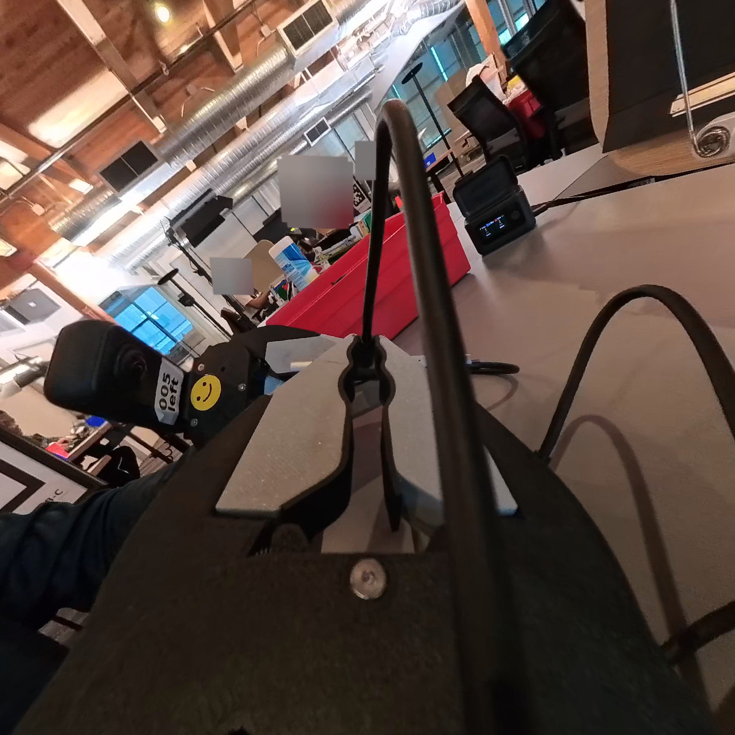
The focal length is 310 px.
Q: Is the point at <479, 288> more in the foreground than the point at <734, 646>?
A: nope
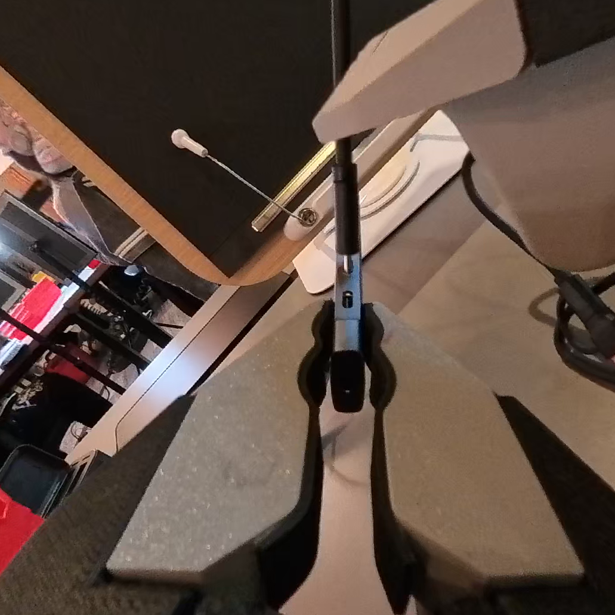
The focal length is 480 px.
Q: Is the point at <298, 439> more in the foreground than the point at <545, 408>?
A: yep
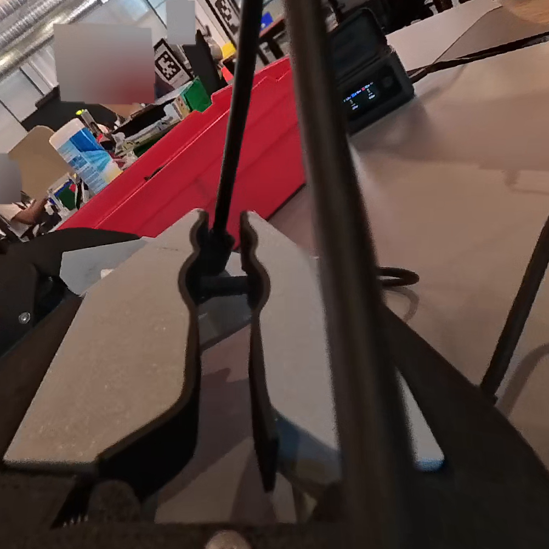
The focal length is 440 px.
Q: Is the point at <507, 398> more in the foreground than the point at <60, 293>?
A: yep
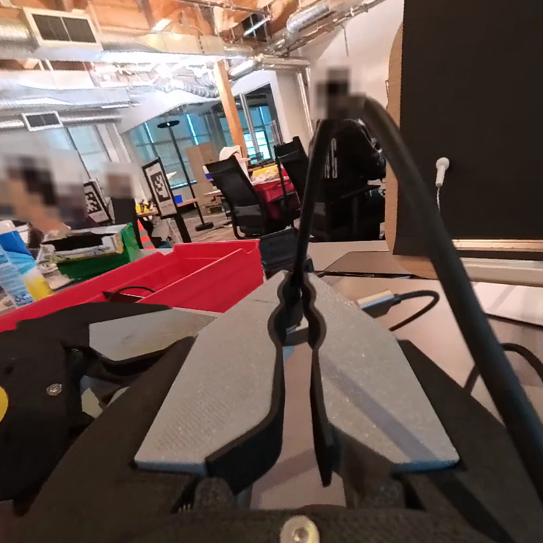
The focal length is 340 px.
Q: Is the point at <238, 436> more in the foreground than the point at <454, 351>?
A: yep
